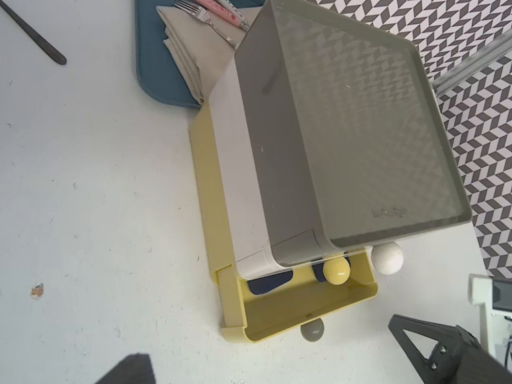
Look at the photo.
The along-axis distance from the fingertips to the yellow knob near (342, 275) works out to 20.7 cm.
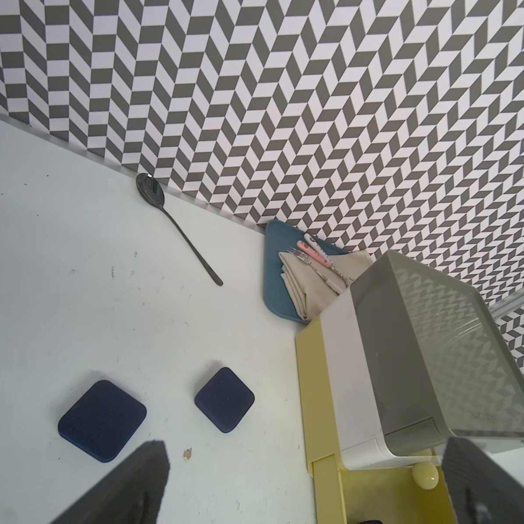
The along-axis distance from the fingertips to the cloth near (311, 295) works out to 39.0 cm.
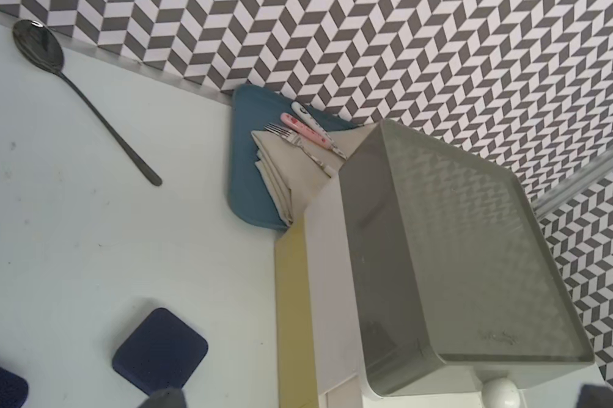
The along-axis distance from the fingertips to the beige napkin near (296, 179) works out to 39.0 cm.
